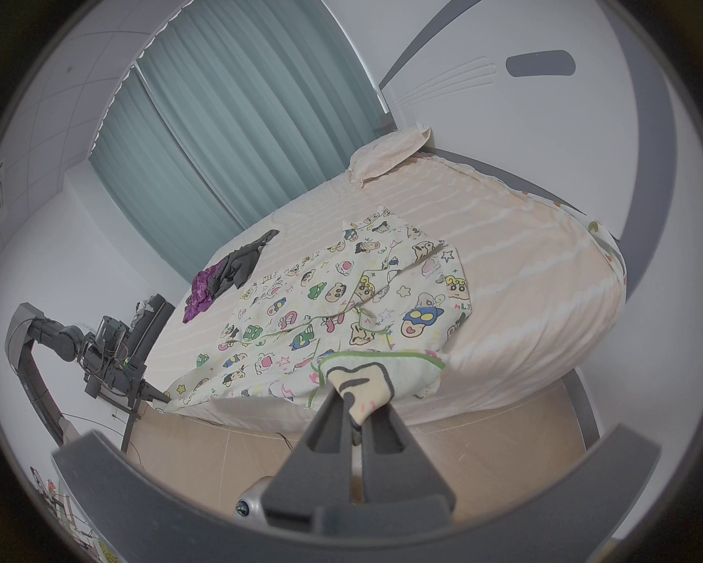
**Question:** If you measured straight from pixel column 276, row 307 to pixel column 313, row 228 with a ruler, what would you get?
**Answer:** around 36.5cm

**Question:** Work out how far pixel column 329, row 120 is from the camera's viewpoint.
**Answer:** around 128.2cm

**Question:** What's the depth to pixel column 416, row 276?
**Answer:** around 31.7cm

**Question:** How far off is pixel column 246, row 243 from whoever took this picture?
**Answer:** around 111.5cm

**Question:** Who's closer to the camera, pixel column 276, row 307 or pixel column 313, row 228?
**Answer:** pixel column 276, row 307

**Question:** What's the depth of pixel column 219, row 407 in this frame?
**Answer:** around 35.3cm

